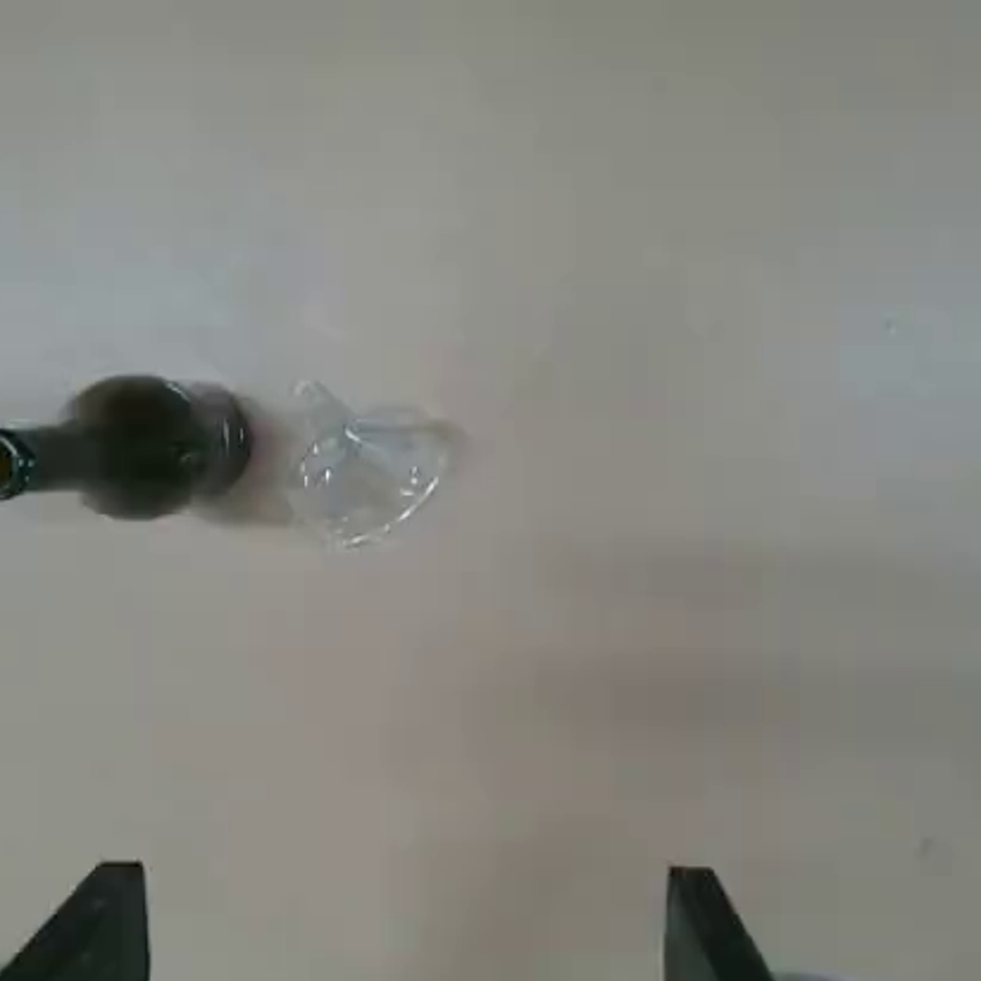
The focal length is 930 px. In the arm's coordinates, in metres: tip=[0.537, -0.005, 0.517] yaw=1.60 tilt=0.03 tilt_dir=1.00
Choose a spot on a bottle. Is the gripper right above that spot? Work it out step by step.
Bottle: pixel (148, 446)
Spot straight below the gripper: (444, 552)
Gap right in the picture: about -0.157 m
Gap up in the picture: about 0.077 m
Picture right, in the arm's axes = (cos(yaw), sin(yaw)) = (cos(1.60), sin(1.60)) = (-0.029, 1.000)
Picture up, in the arm's axes = (-sin(yaw), cos(yaw)) = (-1.000, -0.029)
Move = gap right * picture right + gap up * picture up = -0.157 * (-0.029, 1.000) + 0.077 * (-1.000, -0.029) = (-0.072, -0.159) m
Goal = tip + move = (0.537, -0.005) + (-0.072, -0.159) = (0.465, -0.164) m
Distance to move = sqrt((-0.072)^2 + (-0.159)^2) = 0.175 m
Lined up (within 0.02 m)? 0.175 >= 0.02, so no
